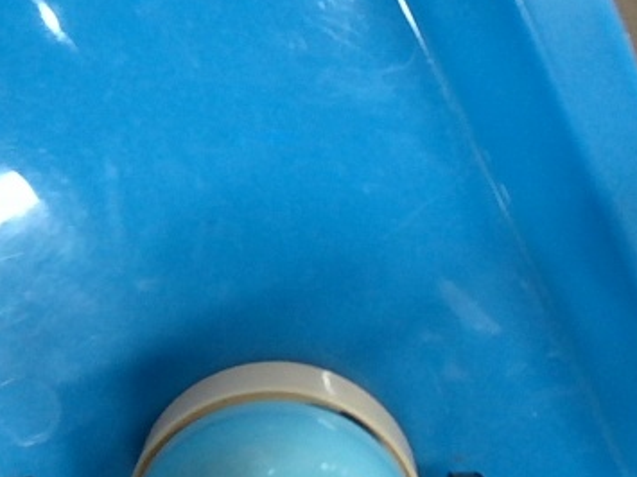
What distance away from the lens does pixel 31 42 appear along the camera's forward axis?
139 mm

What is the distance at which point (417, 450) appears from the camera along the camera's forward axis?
15.8 centimetres

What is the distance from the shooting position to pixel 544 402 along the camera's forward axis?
0.155 m

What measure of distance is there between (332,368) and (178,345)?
3.4 cm

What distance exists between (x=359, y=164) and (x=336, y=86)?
0.65 inches

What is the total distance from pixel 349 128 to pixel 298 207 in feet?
0.064

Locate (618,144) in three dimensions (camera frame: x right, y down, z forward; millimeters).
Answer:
(49, -16, 117)

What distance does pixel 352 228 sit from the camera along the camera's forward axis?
0.484 ft

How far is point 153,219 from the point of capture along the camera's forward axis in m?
0.146

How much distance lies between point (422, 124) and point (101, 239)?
7.2cm

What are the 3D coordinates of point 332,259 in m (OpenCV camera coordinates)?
(0.003, 0.004, 0.149)

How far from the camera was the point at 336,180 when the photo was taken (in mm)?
145

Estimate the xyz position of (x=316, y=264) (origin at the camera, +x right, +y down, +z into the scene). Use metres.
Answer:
(-0.001, 0.006, 0.149)

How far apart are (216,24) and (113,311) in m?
0.065

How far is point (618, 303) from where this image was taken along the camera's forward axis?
129mm

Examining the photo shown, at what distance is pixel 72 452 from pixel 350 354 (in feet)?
0.221

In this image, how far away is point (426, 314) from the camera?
151 millimetres

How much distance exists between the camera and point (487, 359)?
153mm
